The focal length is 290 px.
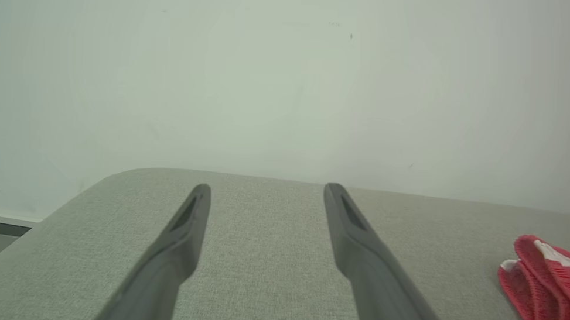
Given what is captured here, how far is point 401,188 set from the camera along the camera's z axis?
66.5 centimetres

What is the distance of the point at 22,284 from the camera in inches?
9.22

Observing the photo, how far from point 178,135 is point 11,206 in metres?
0.561

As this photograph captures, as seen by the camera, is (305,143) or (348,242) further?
(305,143)

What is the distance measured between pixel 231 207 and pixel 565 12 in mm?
692

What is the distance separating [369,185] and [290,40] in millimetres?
355

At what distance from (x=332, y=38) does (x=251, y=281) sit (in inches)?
18.74

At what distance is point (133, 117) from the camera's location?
621mm

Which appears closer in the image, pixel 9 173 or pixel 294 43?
pixel 294 43

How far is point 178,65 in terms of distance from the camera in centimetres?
58.5

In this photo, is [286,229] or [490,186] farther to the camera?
[490,186]

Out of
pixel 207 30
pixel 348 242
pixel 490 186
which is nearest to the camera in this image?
pixel 348 242

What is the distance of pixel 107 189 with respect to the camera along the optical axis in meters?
0.414

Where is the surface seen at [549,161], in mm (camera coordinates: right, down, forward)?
(577, 4, 639)

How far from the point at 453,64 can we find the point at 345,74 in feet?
0.671

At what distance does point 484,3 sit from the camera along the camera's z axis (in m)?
0.542

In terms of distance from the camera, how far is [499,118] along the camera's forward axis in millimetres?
611

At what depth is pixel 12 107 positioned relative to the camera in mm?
620

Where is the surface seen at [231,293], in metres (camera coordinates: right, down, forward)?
(-0.048, 0.122, 0.247)

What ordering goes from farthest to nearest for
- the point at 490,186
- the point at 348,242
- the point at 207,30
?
the point at 490,186
the point at 207,30
the point at 348,242

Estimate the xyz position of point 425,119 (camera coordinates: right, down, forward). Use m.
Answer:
(0.288, -0.084, 0.613)

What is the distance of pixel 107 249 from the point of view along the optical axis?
0.930 ft

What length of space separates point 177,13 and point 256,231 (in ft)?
1.527
